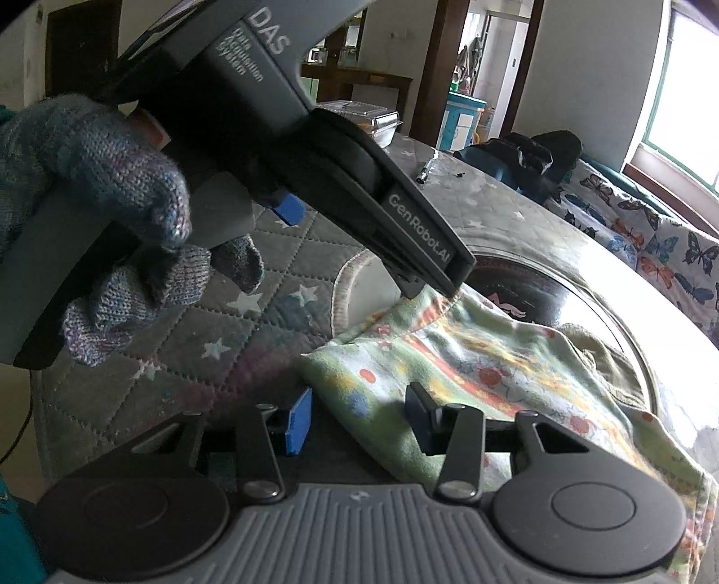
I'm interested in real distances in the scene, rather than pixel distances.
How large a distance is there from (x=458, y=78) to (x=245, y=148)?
4147 millimetres

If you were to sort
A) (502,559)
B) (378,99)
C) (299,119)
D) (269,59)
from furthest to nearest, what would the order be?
(378,99), (299,119), (269,59), (502,559)

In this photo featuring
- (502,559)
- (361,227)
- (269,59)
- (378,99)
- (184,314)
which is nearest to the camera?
(502,559)

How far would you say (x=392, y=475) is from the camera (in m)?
0.14

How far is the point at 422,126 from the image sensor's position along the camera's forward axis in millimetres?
2389

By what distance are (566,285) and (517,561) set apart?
359 millimetres

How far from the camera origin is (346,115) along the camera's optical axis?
0.45m

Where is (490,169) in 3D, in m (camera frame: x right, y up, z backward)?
(0.561, 0.609, -1.269)

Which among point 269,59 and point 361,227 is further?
point 361,227

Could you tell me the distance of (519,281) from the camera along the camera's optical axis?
307mm

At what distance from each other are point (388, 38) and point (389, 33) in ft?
0.17

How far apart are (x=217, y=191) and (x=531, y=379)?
197 millimetres

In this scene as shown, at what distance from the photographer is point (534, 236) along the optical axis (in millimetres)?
397

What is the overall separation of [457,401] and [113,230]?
0.17 m

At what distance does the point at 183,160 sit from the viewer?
9.3 centimetres

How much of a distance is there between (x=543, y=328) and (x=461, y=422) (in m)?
0.17

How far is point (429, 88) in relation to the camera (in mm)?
2154

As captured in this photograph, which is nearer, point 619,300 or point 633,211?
point 619,300

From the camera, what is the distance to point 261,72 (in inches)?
2.70

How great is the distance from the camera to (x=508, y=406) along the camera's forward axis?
6.81 inches

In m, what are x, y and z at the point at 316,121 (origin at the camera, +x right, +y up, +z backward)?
(-0.013, 0.058, -0.089)

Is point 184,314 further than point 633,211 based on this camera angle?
No

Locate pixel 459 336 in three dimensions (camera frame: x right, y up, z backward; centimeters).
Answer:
(6.7, -1.7, -21.8)
